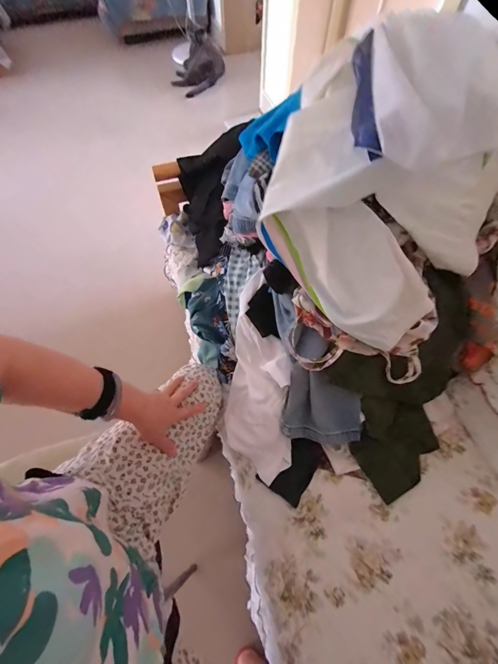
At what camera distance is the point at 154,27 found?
1975 mm

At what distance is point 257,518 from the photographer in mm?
613

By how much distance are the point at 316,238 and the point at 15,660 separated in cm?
50.8

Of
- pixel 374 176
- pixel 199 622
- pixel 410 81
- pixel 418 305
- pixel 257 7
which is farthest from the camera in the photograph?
pixel 257 7

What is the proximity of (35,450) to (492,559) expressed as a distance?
91.3 centimetres

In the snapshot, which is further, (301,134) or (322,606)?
(322,606)

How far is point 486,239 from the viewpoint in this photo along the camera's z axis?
1.801ft

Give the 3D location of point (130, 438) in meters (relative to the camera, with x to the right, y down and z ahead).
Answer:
(-0.206, 0.185, 0.519)

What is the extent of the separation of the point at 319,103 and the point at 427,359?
0.488 meters

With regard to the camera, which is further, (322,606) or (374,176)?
(322,606)

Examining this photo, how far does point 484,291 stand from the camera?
0.564 meters

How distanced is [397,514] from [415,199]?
0.591m

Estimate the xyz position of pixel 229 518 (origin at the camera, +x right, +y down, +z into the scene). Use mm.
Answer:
(-62, 565, 920)

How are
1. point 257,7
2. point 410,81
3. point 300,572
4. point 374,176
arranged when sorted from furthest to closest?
1. point 257,7
2. point 300,572
3. point 374,176
4. point 410,81

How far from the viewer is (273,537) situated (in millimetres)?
592

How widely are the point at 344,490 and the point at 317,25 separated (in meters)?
1.856

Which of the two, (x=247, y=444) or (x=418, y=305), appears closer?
(x=418, y=305)

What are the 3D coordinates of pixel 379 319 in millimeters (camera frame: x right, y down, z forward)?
(211, -20, 490)

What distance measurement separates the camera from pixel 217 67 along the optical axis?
6.303 ft

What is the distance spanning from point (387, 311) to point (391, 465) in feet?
1.118

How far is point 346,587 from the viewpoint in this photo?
556mm

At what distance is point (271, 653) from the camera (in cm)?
57.0

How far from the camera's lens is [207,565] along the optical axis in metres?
0.874
